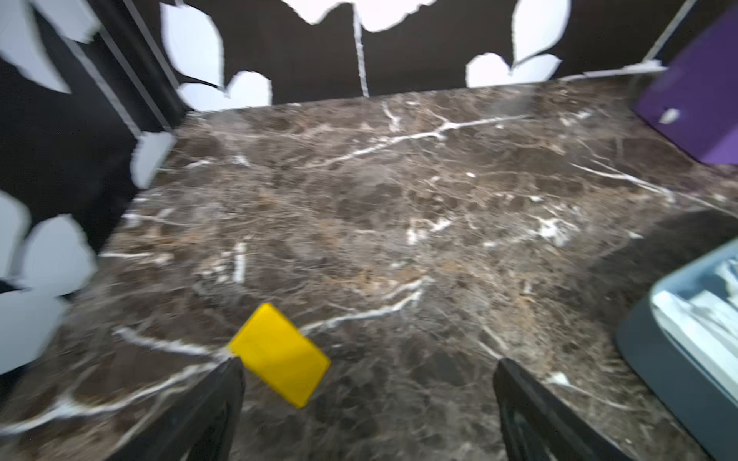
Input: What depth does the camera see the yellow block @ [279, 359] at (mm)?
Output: 150mm
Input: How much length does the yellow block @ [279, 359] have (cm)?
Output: 5.8cm
